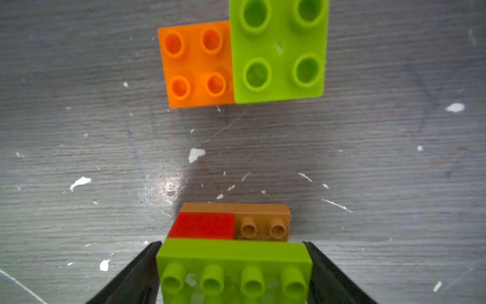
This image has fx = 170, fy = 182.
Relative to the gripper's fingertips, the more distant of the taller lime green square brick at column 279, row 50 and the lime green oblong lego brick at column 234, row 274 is the taller lime green square brick.
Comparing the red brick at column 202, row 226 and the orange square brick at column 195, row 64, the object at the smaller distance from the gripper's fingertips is the red brick.
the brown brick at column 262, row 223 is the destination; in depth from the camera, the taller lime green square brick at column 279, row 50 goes farther
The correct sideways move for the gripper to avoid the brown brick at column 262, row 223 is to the left.
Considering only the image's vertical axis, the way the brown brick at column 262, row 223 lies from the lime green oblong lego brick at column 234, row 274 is up.
